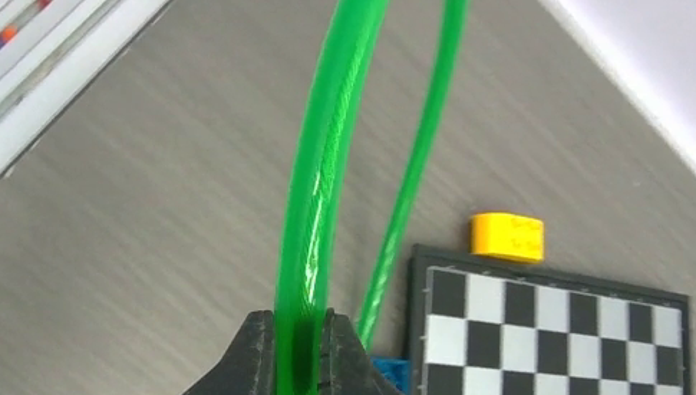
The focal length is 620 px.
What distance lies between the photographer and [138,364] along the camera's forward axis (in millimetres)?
375

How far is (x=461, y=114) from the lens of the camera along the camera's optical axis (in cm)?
54.3

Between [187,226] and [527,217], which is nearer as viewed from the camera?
[187,226]

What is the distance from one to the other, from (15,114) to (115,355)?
0.535ft

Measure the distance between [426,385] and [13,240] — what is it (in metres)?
0.29

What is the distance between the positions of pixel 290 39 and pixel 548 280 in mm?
287

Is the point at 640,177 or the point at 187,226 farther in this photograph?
the point at 640,177

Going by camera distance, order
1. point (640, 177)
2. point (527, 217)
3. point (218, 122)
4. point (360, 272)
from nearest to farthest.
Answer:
point (218, 122) → point (360, 272) → point (527, 217) → point (640, 177)

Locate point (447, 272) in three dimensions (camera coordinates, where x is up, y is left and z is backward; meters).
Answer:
(-0.058, -0.075, -0.477)

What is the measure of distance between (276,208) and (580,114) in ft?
1.10

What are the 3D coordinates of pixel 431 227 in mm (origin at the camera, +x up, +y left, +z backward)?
(-25, -66, -503)

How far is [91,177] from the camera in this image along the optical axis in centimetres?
38.5

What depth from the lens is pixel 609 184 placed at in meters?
0.61

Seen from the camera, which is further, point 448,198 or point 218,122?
point 448,198

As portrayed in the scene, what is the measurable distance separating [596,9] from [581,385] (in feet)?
1.18

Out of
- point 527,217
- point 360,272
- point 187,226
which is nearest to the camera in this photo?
point 187,226

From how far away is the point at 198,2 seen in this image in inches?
17.56

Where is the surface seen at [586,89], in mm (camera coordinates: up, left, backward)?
(103, -230, -627)

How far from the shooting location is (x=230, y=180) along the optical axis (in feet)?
1.41

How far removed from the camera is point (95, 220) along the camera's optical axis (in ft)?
1.25

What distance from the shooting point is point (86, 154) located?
1.268 ft

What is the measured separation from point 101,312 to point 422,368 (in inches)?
8.97

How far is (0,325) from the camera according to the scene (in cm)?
34.2
